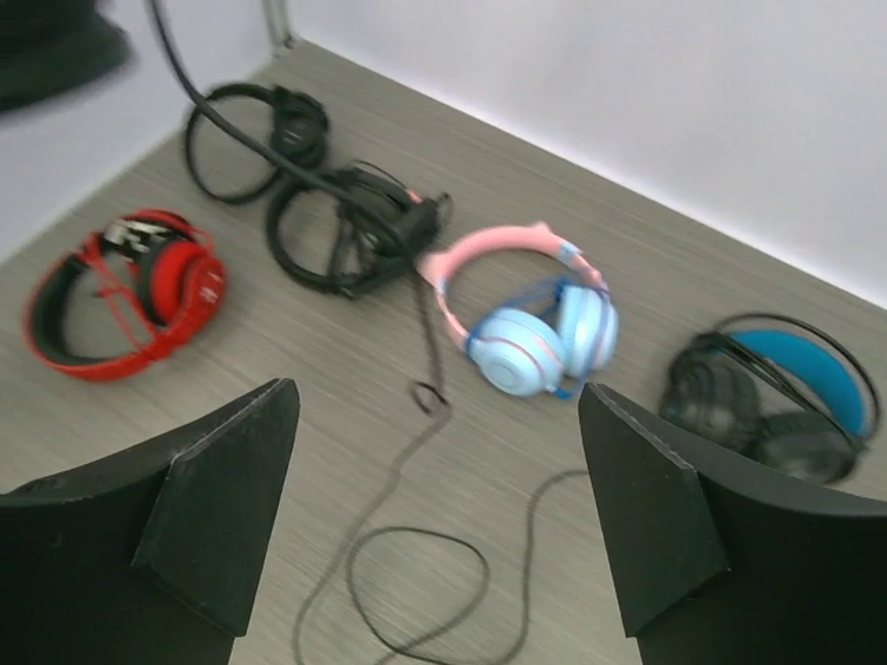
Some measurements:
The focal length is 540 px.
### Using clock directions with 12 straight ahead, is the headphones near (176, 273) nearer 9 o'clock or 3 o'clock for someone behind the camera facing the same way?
9 o'clock

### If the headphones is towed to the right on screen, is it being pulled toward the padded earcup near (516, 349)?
Yes

